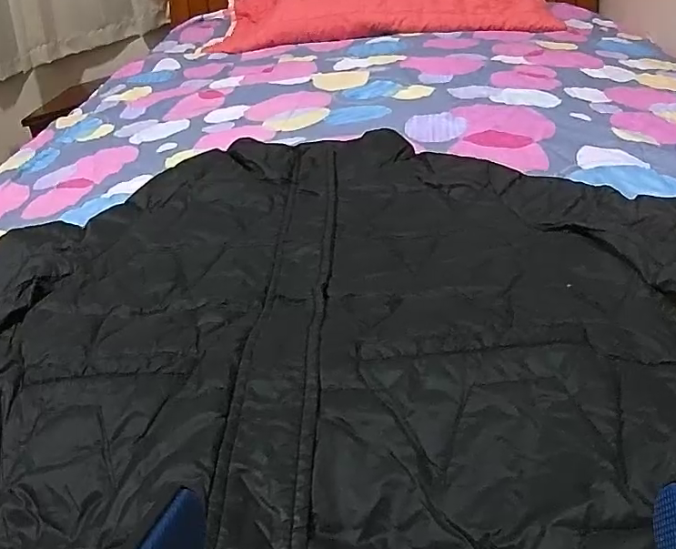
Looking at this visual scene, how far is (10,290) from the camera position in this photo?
1.384ft

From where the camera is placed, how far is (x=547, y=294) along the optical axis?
33.5 centimetres

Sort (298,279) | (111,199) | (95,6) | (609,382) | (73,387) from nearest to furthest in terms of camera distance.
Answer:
(609,382) < (73,387) < (298,279) < (111,199) < (95,6)

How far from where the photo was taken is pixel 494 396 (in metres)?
0.275

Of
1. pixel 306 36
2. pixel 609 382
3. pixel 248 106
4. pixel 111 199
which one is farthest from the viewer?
pixel 306 36

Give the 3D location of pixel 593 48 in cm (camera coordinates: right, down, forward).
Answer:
(55.8, -53.4, 110.2)

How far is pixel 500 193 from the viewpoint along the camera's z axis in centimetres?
46.0

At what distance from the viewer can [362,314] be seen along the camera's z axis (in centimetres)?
35.0

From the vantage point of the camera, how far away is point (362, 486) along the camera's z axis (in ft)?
0.832

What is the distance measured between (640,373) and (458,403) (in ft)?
0.350

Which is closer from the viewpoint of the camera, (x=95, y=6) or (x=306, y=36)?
(x=306, y=36)

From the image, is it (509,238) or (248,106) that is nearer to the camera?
(509,238)

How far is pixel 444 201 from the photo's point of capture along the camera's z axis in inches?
18.11

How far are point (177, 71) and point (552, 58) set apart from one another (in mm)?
892

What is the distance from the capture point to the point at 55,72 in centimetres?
198.3

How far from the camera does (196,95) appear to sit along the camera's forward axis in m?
1.044

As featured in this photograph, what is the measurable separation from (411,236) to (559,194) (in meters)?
0.138

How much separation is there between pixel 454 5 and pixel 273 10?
51.4cm

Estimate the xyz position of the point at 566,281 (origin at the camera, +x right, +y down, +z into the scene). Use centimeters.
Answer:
(14.9, 0.3, 34.4)

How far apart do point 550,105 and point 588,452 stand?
636 millimetres

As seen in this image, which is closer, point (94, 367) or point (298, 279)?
point (94, 367)

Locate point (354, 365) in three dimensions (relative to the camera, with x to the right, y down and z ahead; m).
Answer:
(0.009, 0.051, 0.313)

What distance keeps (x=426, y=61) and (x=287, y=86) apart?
0.892 feet
